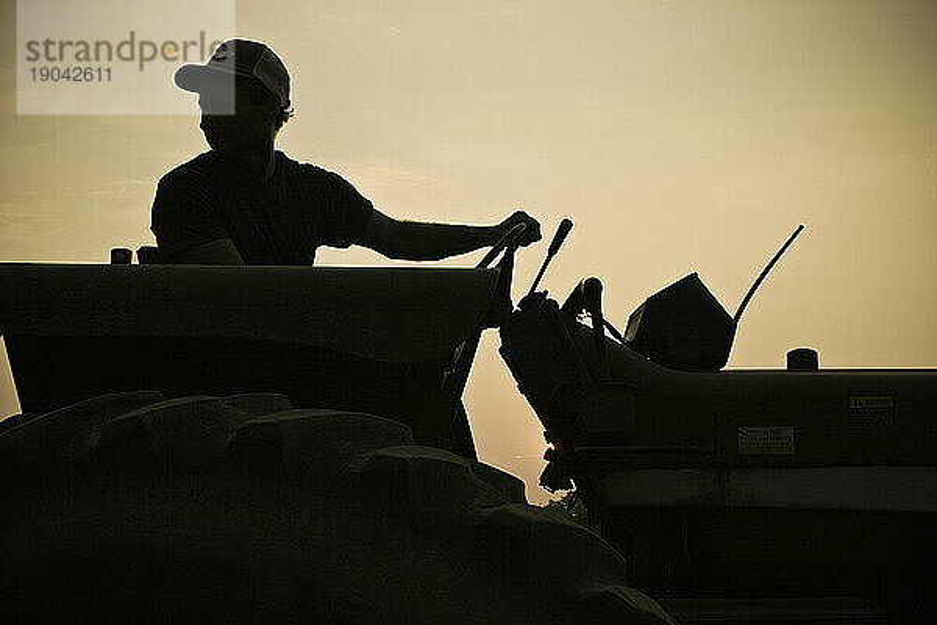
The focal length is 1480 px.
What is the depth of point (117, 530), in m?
2.21
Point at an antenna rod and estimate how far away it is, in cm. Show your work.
Pixel: (764, 274)
Opposite edges: (733, 322), (801, 224)
Apparent span = √((801 - 733)² + (322 - 224)²) = 119 px
Real span ≈ 30.0 cm
Distance = focal length × real span / apparent span = 1480 × 30.0 / 119 = 373.1 cm
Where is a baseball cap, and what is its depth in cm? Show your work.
Pixel: (238, 66)
Opposite edges: (177, 71), (285, 69)
Apparent span = √((285 - 177)² + (71 - 69)²) = 108 px
Real span ≈ 23.5 cm
Distance = focal length × real span / apparent span = 1480 × 23.5 / 108 = 322.0 cm
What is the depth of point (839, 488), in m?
3.26
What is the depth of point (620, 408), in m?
3.22
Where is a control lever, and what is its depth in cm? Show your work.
Pixel: (553, 250)
Opposite edges: (528, 296), (569, 219)
Apparent span = √((569 - 528)² + (296 - 219)²) = 87 px
Real span ≈ 19.3 cm
Distance = focal length × real span / apparent span = 1480 × 19.3 / 87 = 328.3 cm
